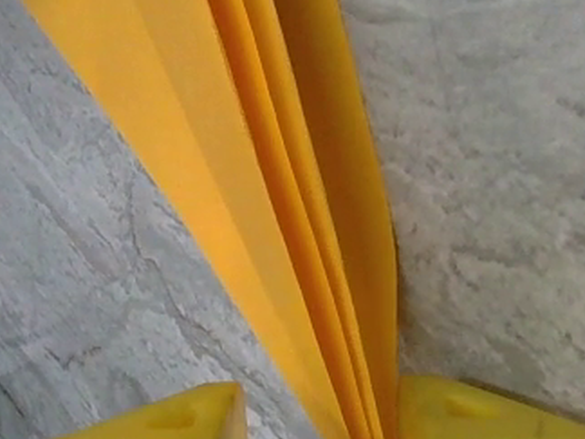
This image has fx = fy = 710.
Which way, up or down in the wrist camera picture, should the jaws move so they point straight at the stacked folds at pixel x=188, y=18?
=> Up.
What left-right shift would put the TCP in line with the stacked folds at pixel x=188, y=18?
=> Left 1.9 cm.
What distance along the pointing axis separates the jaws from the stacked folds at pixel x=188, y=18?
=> Approx. 3.3 cm.
